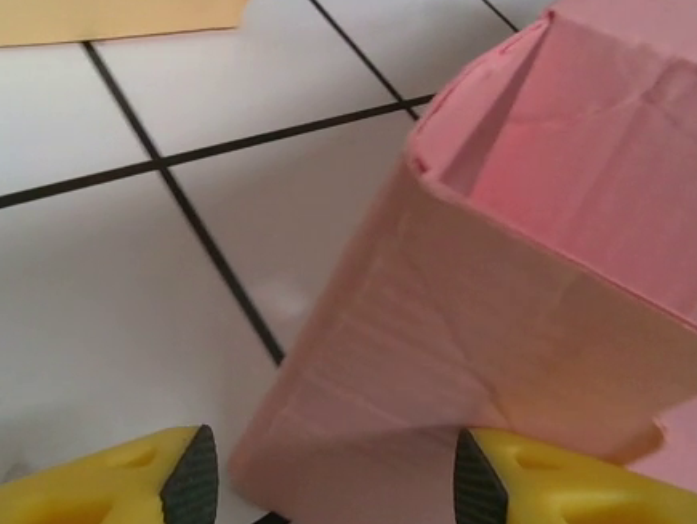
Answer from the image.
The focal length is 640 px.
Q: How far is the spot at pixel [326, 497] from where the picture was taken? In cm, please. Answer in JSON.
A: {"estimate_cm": 12.2}
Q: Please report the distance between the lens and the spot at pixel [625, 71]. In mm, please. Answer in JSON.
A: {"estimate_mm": 89}
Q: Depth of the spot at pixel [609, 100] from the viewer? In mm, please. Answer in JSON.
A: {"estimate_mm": 92}
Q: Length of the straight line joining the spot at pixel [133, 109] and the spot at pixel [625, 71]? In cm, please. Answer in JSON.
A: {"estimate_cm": 14.6}
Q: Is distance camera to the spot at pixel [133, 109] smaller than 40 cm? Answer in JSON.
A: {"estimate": true}
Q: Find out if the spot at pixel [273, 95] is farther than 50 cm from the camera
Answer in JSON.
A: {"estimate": false}
